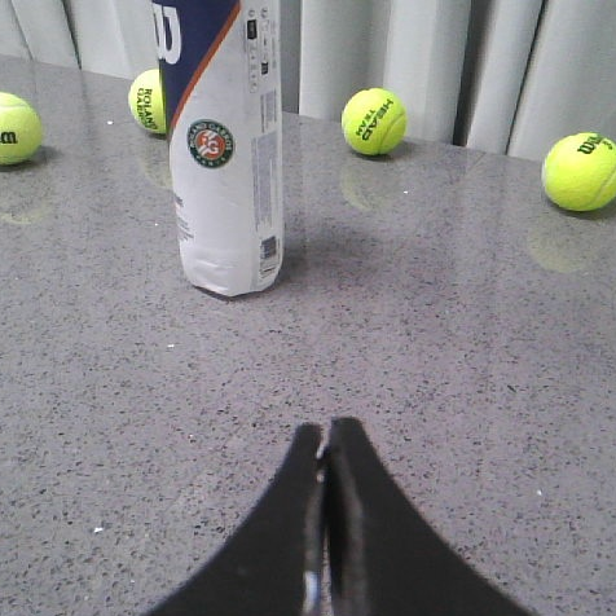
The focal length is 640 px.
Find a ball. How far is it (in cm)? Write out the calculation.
Pixel: (583, 171)
Endpoints: (576, 135), (591, 210)
Apparent size = √((591 − 576)² + (210 − 135)²) = 76 px
Actual size ≈ 6.5 cm
Depth = focal length × actual size ÷ apparent size = 640 × 6.5 ÷ 76 = 54.7 cm
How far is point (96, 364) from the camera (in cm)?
38.8
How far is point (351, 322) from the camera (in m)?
0.429
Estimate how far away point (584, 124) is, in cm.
64.7
